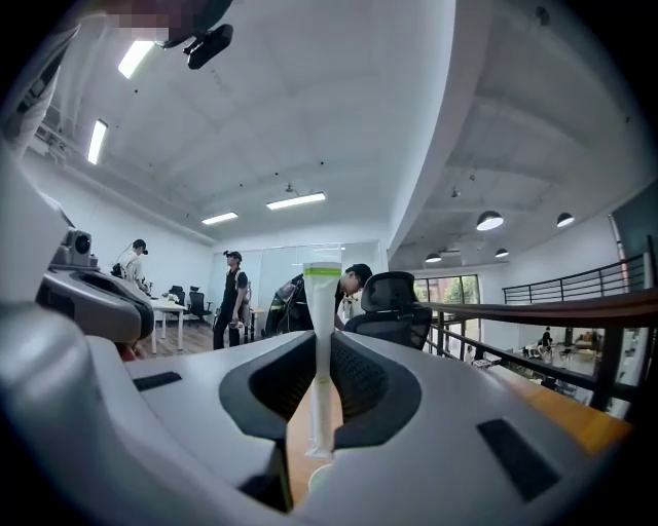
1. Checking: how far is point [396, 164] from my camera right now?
Around 79.4 inches.
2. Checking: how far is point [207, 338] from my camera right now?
Around 112.2 inches.
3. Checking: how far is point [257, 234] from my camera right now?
Around 174.9 inches.
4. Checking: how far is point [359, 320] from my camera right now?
Around 25.2 inches.
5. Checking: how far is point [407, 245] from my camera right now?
Around 229.7 inches.
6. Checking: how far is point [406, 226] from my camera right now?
Around 91.5 inches.
